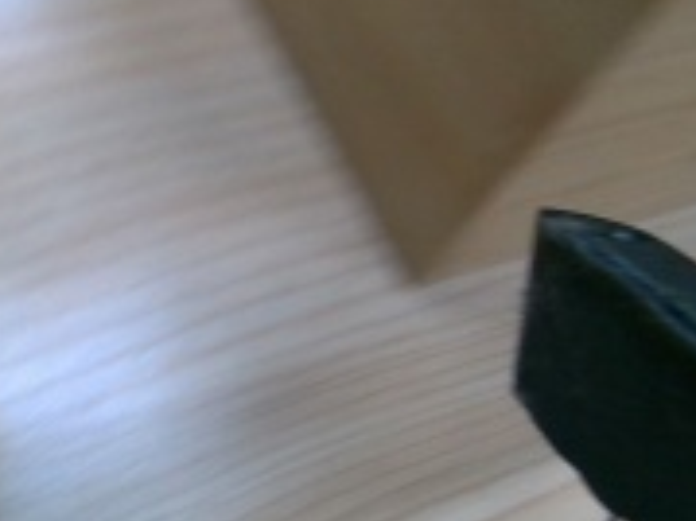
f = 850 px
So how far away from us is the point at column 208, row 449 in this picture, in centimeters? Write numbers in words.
twelve centimetres
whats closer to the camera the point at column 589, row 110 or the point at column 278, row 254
the point at column 589, row 110
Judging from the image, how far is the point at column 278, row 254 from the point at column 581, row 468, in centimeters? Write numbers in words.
seven centimetres
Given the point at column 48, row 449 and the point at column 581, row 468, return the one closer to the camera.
the point at column 581, row 468
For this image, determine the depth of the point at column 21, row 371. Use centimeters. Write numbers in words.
twelve centimetres
